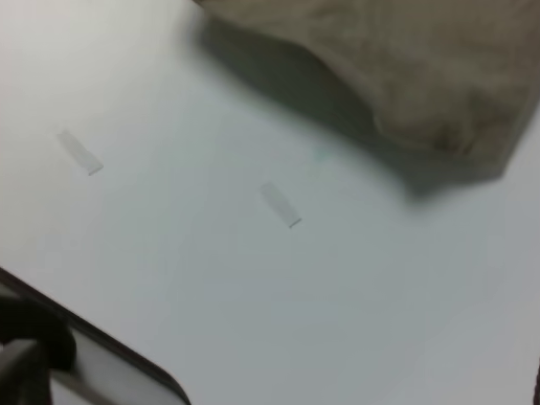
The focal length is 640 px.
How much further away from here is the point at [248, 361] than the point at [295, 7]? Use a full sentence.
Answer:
With the point at [295, 7] set to zero depth, the point at [248, 361] sits at 5.6 cm.
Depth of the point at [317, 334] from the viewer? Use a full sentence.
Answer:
The distance from the camera to the point at [317, 334] is 37.6 cm.
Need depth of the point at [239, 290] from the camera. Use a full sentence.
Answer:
The image puts the point at [239, 290] at a depth of 37.8 cm.
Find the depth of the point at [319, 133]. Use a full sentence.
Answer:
Seen from the camera, the point at [319, 133] lies at a depth of 39.0 cm.
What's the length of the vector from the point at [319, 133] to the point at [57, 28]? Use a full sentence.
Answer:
A string stretched from the point at [319, 133] to the point at [57, 28] would measure 17.1 cm.
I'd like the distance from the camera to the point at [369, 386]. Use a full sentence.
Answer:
From the lens, the point at [369, 386] is about 37.7 cm away.
